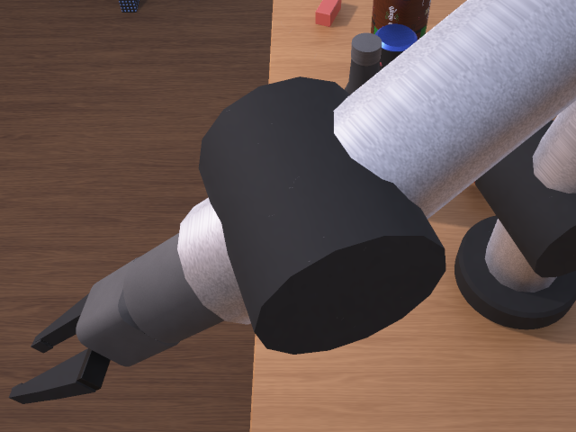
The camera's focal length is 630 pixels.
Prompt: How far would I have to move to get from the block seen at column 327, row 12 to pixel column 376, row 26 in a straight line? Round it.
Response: 17 cm

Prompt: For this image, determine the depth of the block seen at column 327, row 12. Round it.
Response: 99 cm

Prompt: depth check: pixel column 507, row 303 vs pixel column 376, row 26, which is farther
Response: pixel column 376, row 26

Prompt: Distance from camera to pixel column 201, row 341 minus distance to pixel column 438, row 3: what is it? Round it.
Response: 31 cm

